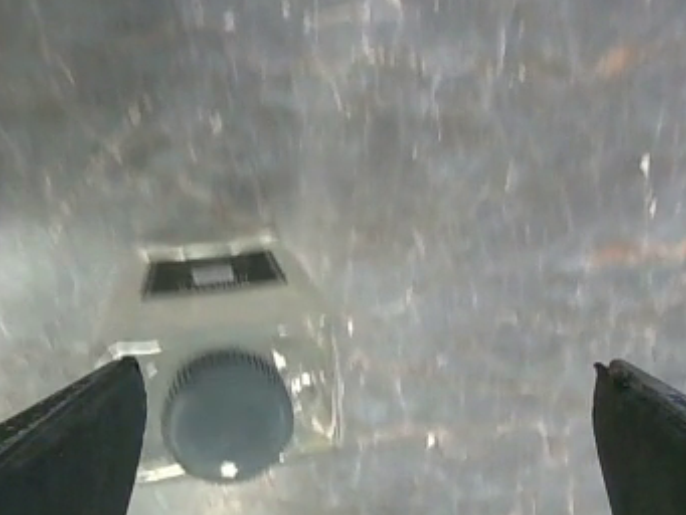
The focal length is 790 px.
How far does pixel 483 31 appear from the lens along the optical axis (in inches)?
15.10

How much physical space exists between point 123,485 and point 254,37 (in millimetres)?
265

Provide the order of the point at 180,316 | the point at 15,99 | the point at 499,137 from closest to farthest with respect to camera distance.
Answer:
the point at 180,316 < the point at 15,99 < the point at 499,137

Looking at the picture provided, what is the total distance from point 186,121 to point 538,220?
0.599 ft

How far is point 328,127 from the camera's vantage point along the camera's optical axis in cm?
37.8

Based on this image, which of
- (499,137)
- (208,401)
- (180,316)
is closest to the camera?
(208,401)

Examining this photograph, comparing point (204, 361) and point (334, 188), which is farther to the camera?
point (334, 188)

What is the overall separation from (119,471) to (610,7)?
350mm

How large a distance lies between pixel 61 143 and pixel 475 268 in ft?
0.680

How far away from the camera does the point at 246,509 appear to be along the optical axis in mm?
404

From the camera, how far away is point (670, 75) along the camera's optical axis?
406 mm

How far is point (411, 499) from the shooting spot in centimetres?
42.1

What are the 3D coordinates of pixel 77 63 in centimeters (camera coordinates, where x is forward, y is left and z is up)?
(35.3, 11.6, 8.5)

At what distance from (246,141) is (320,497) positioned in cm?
18.8

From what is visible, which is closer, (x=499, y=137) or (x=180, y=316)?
(x=180, y=316)

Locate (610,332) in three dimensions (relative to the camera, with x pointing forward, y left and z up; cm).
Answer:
(42.6, -14.8, -4.2)

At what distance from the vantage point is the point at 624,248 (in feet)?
1.373

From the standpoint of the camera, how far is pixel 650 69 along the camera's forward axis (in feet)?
1.323

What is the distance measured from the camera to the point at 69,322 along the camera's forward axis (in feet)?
1.216

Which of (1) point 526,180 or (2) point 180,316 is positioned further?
(1) point 526,180

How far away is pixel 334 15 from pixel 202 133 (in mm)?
82

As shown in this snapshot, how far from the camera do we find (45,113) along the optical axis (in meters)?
0.354

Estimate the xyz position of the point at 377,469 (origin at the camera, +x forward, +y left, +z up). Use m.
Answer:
(0.414, -0.019, -0.113)
